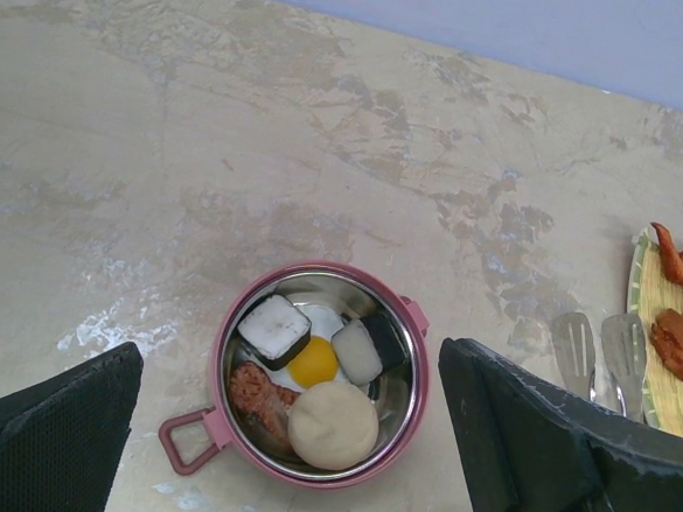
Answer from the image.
Depth to the point at (646, 320), please. (Unit: inches) Round it.
=> 19 inches.
what is distance of the point at (335, 451) to the camera
(Unit: inches) Round it.
=> 12 inches.
The point at (99, 327): less than 9.6 inches from camera?
=> Nope.
how much behind the point at (193, 350) is the point at (666, 184)
(Unit: inches) Round it.
=> 8 inches.
How far does the point at (62, 339) lie from the point of view of this shot, in inches? Round it.
=> 13 inches.
how far away is the point at (47, 295) from the point at (335, 451)
(Unit: inches) Round it.
=> 9 inches.
How far from the camera would you say the point at (47, 295) is, in inches? Round it.
=> 13 inches.
